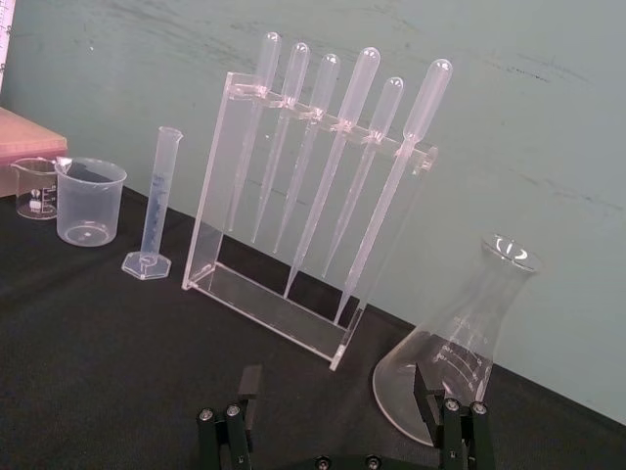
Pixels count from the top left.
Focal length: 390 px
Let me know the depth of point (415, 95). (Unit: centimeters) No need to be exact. 57 centimeters
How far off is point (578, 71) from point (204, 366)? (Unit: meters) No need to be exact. 0.57 meters
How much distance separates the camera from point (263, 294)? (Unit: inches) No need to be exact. 14 inches
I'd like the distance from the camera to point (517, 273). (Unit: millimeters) 238 millimeters
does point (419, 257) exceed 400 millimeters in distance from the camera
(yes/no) Yes
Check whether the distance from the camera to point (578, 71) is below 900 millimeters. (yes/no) Yes
